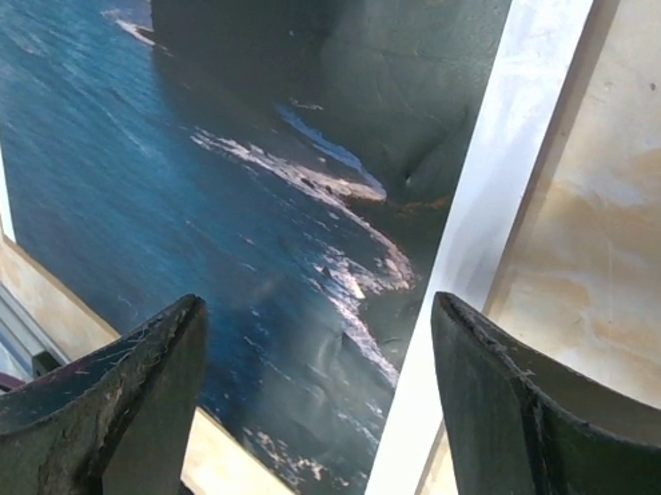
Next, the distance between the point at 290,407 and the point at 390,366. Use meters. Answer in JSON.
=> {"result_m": 0.062}
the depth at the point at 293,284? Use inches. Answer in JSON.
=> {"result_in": 7.8}
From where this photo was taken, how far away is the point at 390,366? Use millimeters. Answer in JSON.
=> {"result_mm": 182}
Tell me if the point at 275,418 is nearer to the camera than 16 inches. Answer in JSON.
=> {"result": true}
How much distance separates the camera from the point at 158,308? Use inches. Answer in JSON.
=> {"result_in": 10.6}
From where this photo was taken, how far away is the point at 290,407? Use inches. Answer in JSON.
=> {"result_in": 9.0}
